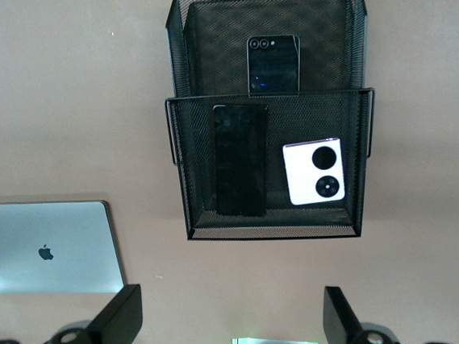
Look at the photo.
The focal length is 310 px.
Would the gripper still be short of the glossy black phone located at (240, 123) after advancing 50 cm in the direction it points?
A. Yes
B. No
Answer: B
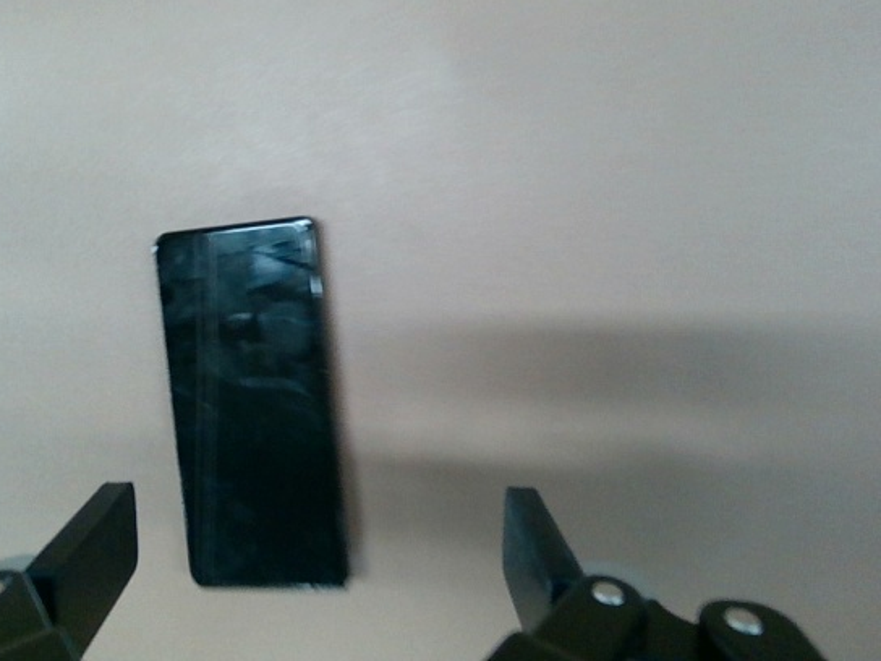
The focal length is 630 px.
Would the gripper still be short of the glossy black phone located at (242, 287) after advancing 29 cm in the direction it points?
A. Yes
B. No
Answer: B
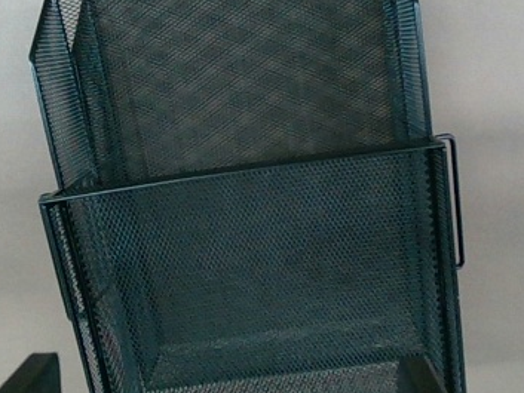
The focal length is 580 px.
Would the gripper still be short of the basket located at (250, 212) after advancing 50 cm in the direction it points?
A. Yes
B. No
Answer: B
